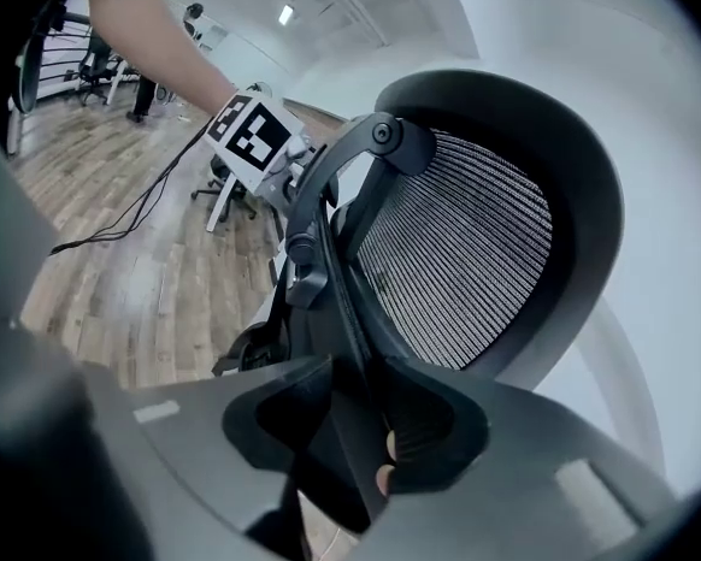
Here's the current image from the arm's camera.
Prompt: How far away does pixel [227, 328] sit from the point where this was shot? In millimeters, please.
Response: 985 millimeters

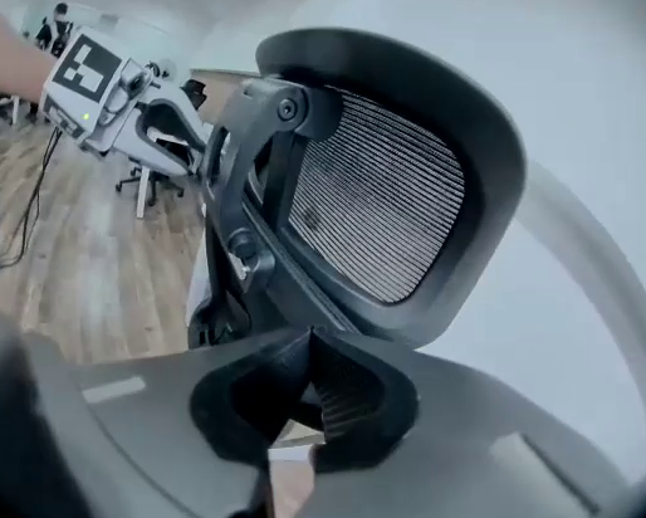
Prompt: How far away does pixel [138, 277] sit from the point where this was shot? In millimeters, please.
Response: 894 millimeters

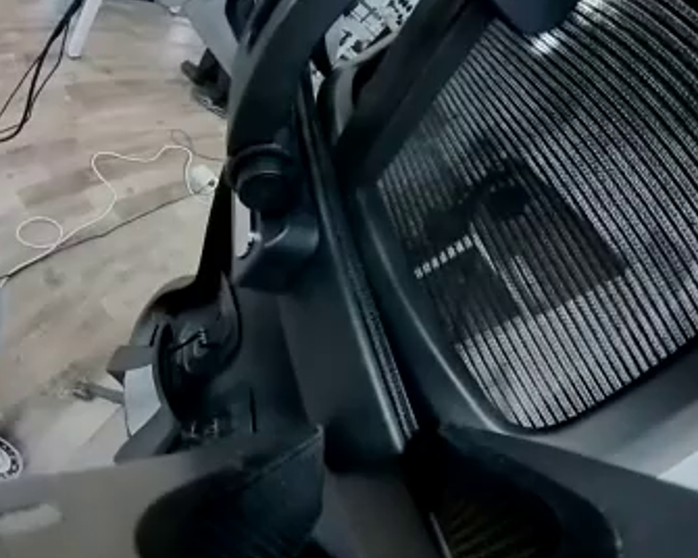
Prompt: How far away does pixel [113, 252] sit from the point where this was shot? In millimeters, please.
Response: 1020 millimeters

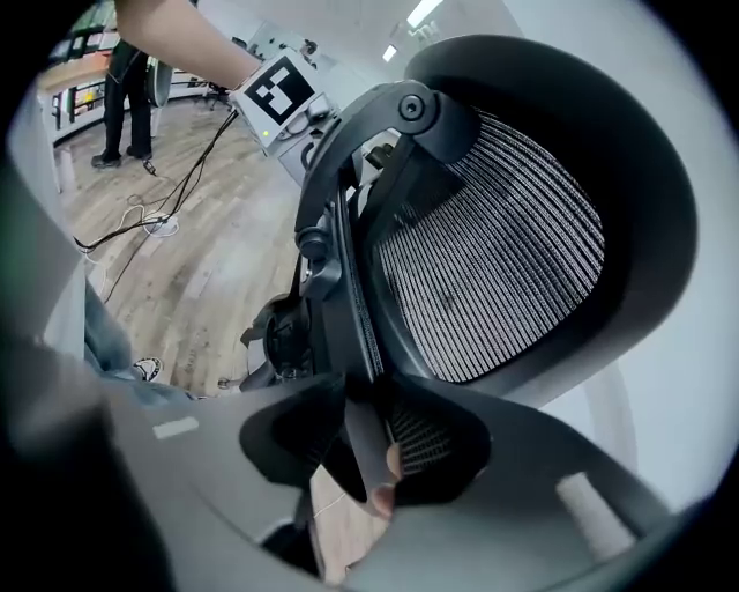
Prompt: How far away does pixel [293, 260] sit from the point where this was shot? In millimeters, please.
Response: 1422 millimeters

